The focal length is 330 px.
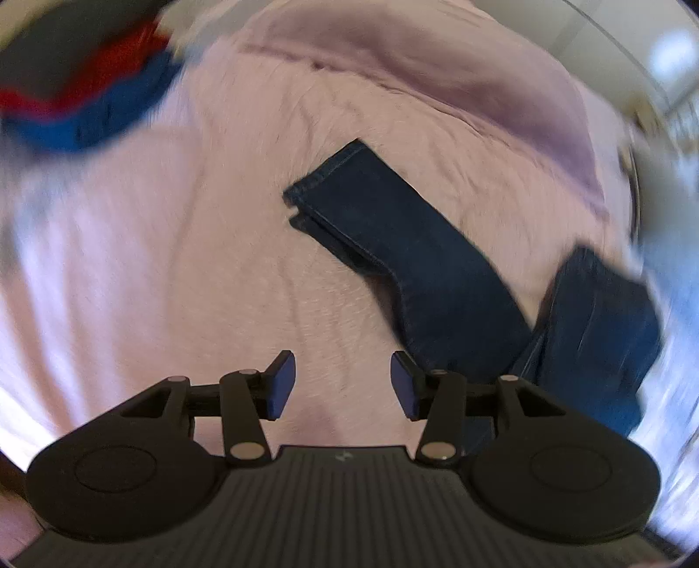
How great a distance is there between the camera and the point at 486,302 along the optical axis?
366 millimetres

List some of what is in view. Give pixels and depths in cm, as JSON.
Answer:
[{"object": "jeans", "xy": [410, 253], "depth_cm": 36.3}]

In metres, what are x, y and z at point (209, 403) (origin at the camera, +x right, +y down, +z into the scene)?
(-0.040, 0.036, 0.087)

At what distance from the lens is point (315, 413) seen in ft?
0.90

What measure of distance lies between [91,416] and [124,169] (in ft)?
0.89

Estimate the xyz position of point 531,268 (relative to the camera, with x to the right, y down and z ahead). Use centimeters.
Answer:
(27.1, -1.9, 41.9)

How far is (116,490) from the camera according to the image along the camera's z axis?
4.0cm

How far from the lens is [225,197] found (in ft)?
1.09

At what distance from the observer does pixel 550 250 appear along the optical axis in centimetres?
44.1

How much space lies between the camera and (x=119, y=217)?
0.28 m

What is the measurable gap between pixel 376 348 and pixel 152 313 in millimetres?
219

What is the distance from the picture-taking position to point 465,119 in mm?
476

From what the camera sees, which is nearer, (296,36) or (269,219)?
(269,219)

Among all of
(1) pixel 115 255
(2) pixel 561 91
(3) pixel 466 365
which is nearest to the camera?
(1) pixel 115 255

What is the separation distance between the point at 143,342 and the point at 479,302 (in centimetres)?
36.1

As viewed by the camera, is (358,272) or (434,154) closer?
(358,272)

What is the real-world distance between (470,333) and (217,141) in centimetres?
37.7

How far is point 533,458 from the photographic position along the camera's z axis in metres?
0.05
